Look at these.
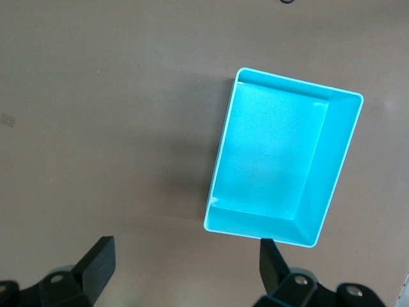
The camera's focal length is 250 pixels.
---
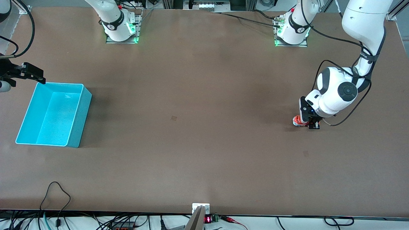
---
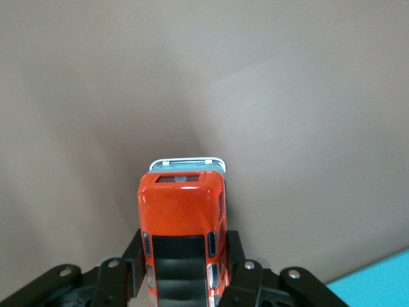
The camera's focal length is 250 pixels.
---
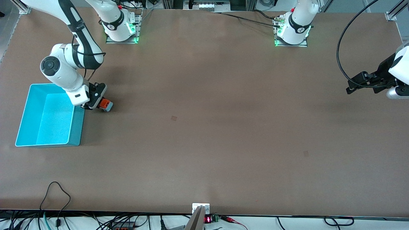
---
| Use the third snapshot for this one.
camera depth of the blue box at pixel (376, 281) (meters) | 0.21 |
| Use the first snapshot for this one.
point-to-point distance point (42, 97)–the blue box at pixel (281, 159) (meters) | 0.54 |
